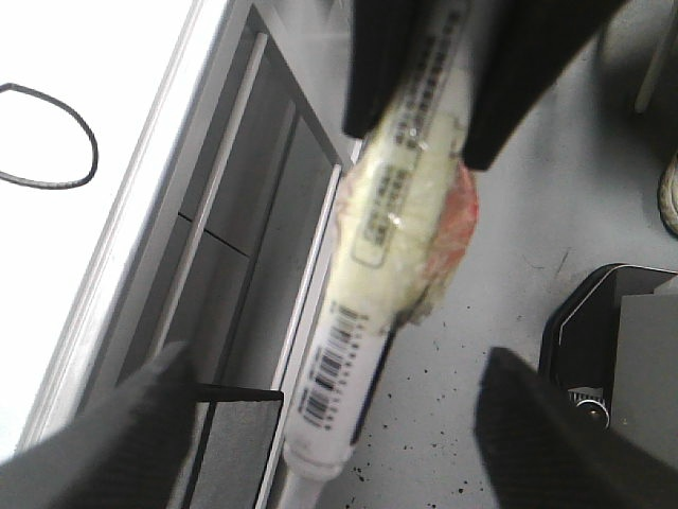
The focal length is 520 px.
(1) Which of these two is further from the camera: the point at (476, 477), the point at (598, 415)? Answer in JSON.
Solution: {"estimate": "point at (476, 477)"}
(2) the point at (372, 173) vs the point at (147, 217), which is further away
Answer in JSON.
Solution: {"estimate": "point at (147, 217)"}
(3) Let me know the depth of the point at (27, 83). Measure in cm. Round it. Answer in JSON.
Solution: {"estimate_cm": 25}
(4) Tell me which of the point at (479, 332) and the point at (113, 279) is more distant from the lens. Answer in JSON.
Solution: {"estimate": "point at (479, 332)"}
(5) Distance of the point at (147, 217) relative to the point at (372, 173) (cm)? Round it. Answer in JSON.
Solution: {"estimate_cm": 23}
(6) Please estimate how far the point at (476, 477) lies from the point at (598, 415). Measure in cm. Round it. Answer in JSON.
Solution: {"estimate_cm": 28}
